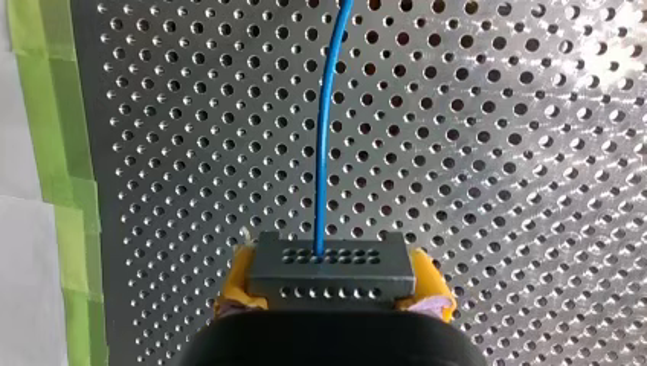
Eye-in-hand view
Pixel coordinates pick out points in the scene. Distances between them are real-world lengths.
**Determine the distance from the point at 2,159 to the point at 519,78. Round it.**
around 16 in

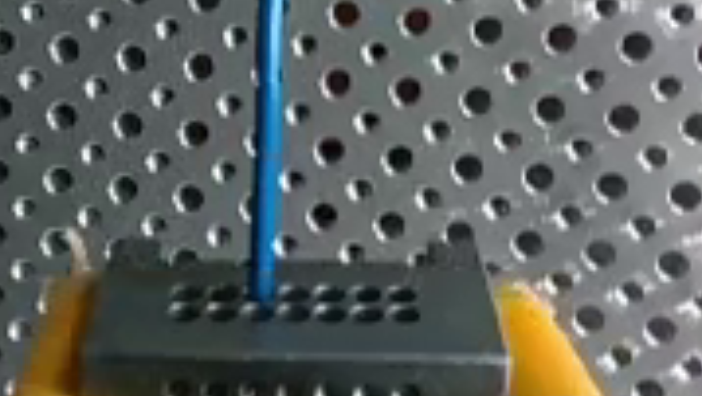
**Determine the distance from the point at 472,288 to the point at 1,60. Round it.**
around 10 in

